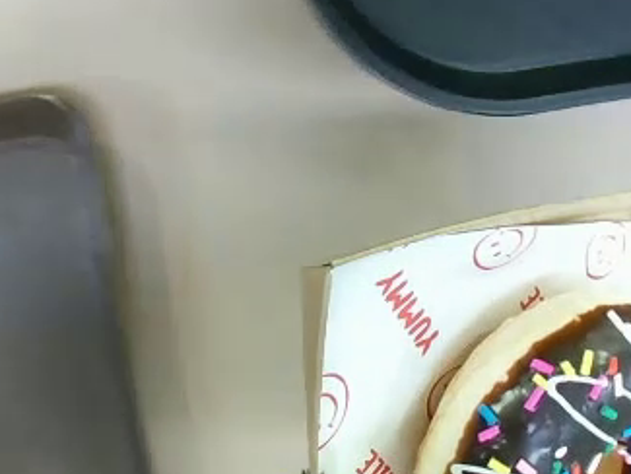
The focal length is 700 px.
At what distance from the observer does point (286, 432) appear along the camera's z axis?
1.171 ft

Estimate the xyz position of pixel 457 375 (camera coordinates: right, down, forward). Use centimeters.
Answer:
(3.0, 2.9, 14.6)

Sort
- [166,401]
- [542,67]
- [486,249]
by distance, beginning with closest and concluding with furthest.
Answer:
1. [486,249]
2. [542,67]
3. [166,401]

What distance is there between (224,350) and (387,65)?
0.528ft

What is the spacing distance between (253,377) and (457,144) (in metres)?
0.154

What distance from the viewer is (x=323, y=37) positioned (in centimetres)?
32.4

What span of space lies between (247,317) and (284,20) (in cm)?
14.6

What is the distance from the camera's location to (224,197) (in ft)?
1.105

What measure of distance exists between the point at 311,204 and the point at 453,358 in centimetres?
19.6

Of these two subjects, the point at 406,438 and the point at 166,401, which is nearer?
the point at 406,438

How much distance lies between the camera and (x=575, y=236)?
148 millimetres

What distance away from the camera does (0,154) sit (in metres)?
0.331

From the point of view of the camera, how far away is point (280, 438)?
14.08 inches

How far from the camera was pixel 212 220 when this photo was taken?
0.339 meters

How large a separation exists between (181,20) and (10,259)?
148 millimetres

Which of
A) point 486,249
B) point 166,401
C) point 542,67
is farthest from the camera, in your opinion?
point 166,401

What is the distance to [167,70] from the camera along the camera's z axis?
32.7 cm

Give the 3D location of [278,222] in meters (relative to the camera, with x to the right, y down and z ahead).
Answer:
(-0.018, -0.007, 0.339)

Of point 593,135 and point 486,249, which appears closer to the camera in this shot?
point 486,249

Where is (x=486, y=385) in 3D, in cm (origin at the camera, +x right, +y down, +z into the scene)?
(3.6, 3.1, 14.3)

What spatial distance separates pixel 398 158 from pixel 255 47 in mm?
86

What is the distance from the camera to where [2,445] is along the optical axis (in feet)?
1.170
